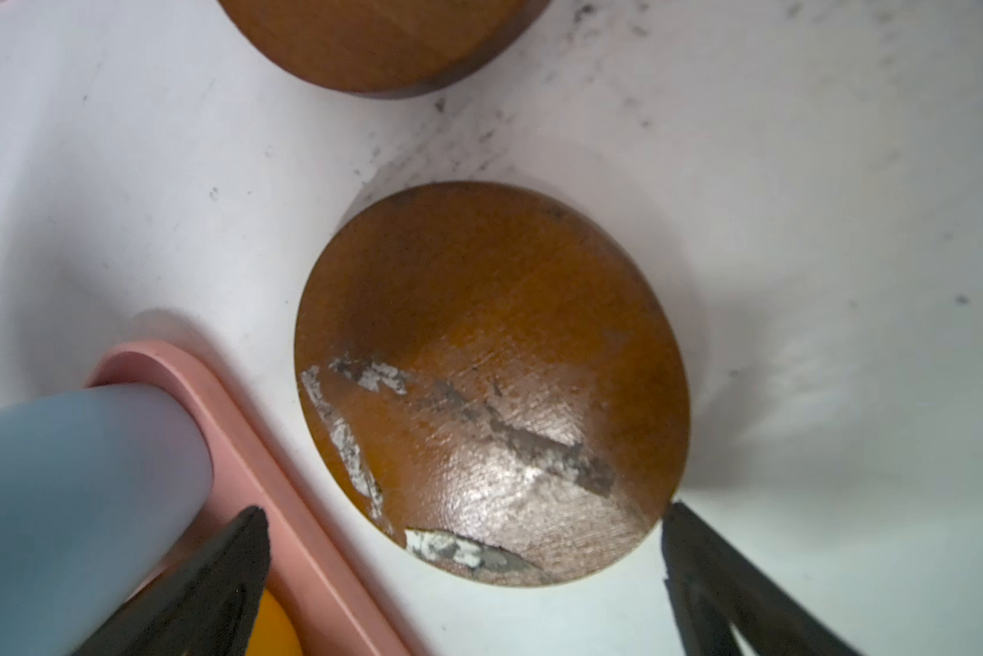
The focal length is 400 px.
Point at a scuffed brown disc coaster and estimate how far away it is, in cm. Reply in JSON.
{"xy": [487, 358], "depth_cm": 9.5}
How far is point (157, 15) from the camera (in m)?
0.122
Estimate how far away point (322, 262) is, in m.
0.108
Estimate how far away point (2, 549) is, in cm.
10.2
